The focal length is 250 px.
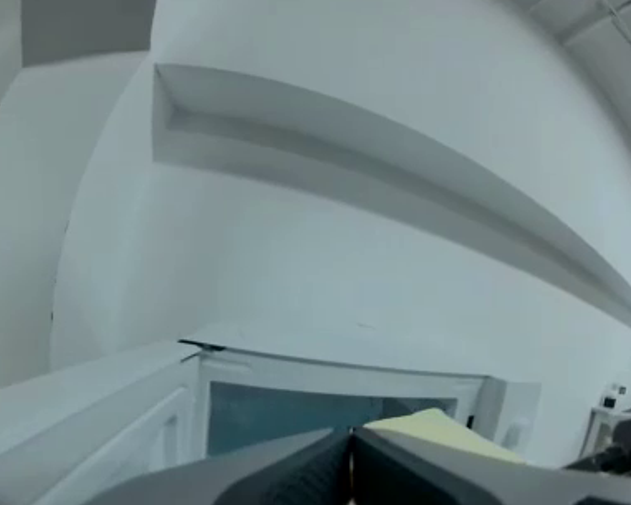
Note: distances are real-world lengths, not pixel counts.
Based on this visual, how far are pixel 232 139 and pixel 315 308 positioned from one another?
1.486 ft

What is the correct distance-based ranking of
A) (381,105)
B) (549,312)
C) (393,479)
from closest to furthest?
1. (393,479)
2. (381,105)
3. (549,312)

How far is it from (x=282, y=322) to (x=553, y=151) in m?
1.01

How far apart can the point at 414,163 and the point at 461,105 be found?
0.19 metres

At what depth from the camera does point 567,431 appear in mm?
658

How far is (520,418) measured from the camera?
0.21 m

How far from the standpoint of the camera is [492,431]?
0.680ft

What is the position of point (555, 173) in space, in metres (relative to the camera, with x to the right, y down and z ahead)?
(0.754, -0.306, 0.600)

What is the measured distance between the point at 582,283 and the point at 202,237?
1.53 metres

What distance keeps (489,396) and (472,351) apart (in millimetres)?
477

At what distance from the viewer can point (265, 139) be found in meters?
0.62

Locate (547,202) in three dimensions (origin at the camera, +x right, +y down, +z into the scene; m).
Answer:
(0.677, -0.187, 0.571)

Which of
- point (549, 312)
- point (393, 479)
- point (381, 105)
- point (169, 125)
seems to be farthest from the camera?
point (549, 312)

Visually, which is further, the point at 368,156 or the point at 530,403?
the point at 368,156

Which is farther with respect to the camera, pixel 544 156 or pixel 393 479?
pixel 544 156

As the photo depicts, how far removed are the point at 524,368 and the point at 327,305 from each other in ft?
2.57

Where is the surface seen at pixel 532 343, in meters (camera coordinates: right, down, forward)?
(0.801, 0.306, 0.672)

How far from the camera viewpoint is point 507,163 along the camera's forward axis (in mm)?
550

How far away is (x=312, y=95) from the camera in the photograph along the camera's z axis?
19.38 inches

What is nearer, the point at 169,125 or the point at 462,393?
the point at 462,393

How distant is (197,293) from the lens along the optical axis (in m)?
0.52

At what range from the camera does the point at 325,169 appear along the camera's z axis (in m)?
0.63

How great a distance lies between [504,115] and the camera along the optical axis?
0.58 m
